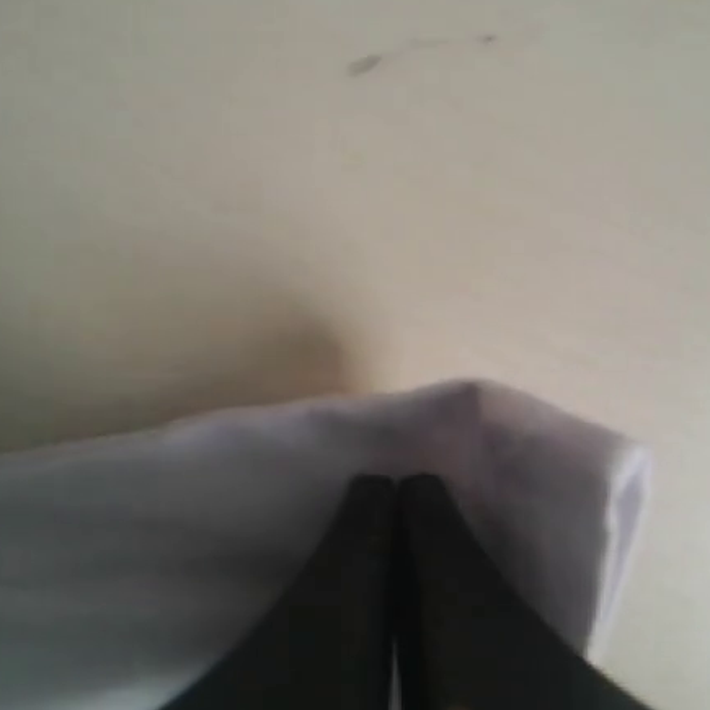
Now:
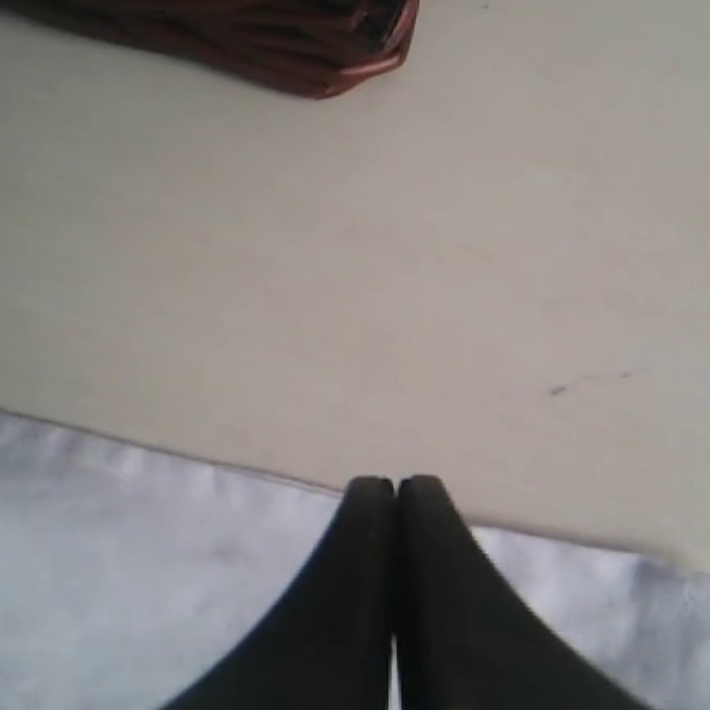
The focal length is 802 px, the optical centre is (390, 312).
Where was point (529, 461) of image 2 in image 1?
[271, 159]
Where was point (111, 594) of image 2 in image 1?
out of view
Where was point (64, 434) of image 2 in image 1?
out of view
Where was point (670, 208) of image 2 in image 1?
out of view
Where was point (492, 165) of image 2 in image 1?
out of view
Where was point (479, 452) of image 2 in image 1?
[169, 142]
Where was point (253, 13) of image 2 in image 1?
out of view
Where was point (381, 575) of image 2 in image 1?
on the gripper
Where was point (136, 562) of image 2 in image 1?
out of view
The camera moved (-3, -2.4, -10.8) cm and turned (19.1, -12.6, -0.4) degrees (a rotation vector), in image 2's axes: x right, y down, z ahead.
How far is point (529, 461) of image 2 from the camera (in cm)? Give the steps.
Same point in image 1: (271, 159)
Lens distortion: small
With the camera's turn undone = (271, 159) rotated by (-19.1, 12.6, 0.4) degrees = (450, 430)
Disparity in x = 450 - 529 = -79 px
Pixels from centre = 450 - 390 = 60 px
Depth = (focal length * move right - pixels from centre * move ahead) / disparity = (802 * (-3) - 60 * (-10.8)) / (-79) = (-2406 - (-648)) / (-79) = -1758 / (-79) = 22.3 cm
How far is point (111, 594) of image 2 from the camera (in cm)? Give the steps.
Same point in image 1: out of view, so can't triangulate
Depth: about 21.9 cm
